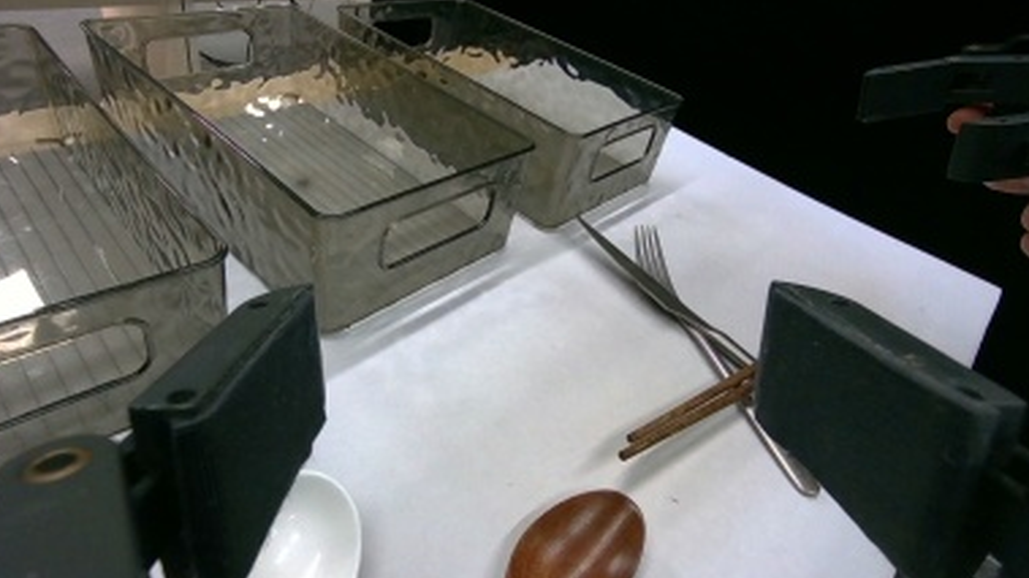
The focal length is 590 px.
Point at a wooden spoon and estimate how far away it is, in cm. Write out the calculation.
Position in the image: (576, 557)
Edges: (517, 545), (642, 545)
Apparent span = 642 - 517 = 125 px
True span ~ 4.9 cm
Depth = focal length * true span / apparent span = 590 * 4.9 / 125 = 23.1 cm
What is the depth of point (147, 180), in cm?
27.1
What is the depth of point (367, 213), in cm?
27.1
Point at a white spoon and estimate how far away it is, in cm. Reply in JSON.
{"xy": [308, 560], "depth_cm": 22.0}
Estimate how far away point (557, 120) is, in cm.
55.3
